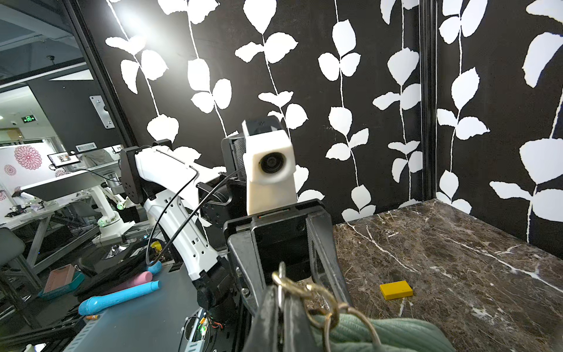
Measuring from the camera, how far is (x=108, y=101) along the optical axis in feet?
1.999

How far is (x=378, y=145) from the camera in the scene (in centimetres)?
72.1

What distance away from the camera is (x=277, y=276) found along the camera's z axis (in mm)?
93

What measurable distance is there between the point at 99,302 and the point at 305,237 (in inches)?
31.22

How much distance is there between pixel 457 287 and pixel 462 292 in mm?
14

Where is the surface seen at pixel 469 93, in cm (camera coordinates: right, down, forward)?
(52.8, -22.8, 54.6)

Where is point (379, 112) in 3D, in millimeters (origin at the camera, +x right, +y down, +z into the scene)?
(352, -223, 687)

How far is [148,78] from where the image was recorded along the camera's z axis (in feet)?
2.029

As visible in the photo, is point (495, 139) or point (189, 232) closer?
point (189, 232)

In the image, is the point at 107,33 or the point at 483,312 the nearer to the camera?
the point at 483,312

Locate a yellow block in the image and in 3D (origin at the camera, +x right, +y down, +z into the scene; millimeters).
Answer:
(396,289), at (264, 226, 443)

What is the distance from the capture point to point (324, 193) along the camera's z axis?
76.3 cm

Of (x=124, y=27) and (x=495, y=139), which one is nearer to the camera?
(x=495, y=139)

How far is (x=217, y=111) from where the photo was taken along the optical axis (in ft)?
2.160

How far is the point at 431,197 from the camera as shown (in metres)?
0.755

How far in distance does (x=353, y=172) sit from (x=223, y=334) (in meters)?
0.618

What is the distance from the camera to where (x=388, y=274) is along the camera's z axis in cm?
49.6

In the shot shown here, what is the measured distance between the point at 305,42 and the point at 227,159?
0.555 m
